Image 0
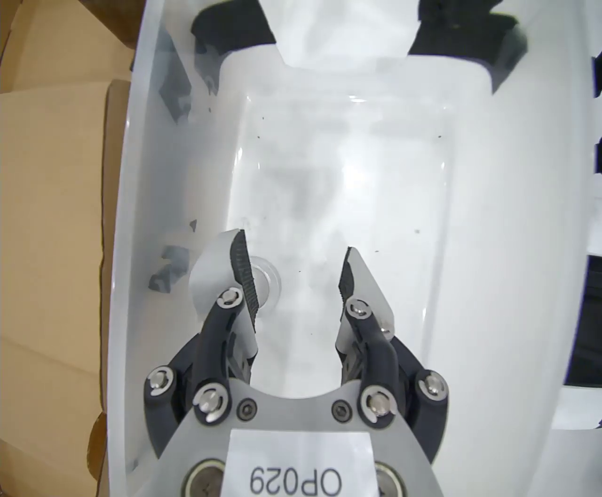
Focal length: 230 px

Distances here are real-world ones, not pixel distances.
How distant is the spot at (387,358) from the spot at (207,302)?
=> About 6.8 centimeters.
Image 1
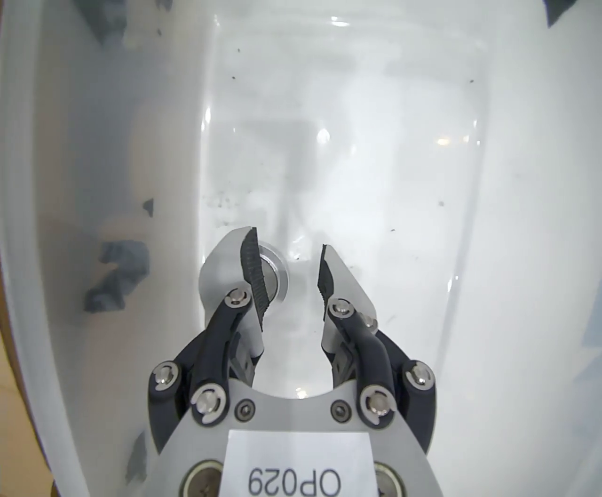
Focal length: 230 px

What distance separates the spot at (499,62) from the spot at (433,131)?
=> About 6.3 centimeters.
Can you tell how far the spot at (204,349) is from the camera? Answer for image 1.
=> About 7.1 centimeters.
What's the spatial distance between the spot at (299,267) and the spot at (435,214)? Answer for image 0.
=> About 11.3 centimeters.
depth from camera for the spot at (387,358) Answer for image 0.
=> About 6.8 centimeters.
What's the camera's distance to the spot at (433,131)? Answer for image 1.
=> About 13.2 centimeters.
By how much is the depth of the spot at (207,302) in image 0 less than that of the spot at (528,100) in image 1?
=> 3.9 centimeters.
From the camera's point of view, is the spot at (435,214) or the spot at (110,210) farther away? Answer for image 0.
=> The spot at (435,214).
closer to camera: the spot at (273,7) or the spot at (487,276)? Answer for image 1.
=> The spot at (273,7).
